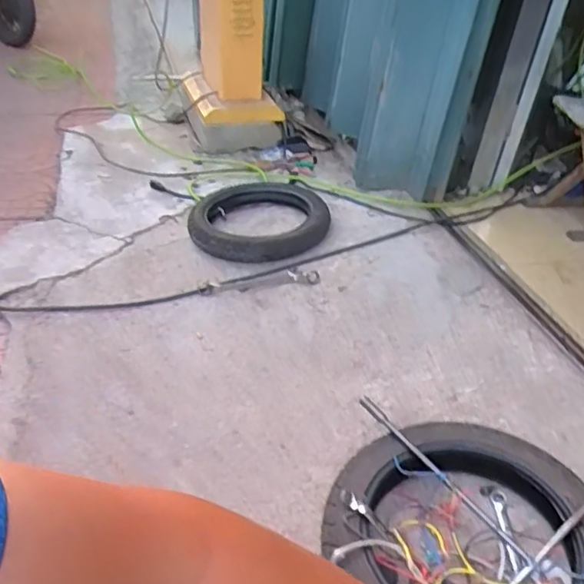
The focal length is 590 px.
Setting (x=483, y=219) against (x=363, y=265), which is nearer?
(x=363, y=265)

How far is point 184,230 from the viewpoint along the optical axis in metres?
1.395

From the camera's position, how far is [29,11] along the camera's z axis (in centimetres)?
227.4

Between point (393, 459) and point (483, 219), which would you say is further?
point (483, 219)

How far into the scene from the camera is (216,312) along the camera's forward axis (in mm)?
1185

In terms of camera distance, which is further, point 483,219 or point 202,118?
point 202,118

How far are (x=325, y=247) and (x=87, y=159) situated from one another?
0.823 meters

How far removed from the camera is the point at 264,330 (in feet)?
3.735

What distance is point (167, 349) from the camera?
106.7 centimetres

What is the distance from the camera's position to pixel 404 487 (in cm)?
83.2

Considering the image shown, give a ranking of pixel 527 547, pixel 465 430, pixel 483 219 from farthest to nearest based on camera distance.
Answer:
pixel 483 219 > pixel 465 430 > pixel 527 547

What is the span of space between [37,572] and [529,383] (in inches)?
35.90

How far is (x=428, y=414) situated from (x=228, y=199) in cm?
79.8

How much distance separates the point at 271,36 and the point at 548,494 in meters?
2.327

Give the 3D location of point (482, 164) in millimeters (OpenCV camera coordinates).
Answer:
(522, -351, 1618)

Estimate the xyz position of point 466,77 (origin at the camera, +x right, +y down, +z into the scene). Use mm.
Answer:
(437, -537, 1472)

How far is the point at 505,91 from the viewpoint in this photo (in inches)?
61.16

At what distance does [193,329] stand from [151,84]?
1396 millimetres

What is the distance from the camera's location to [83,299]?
46.64 inches

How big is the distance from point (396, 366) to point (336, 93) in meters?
1.154

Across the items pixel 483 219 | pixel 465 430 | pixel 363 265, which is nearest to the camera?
pixel 465 430

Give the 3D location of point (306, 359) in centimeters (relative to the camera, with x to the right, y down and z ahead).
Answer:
(2.7, 12.3, 107.6)

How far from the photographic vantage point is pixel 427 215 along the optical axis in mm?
1467
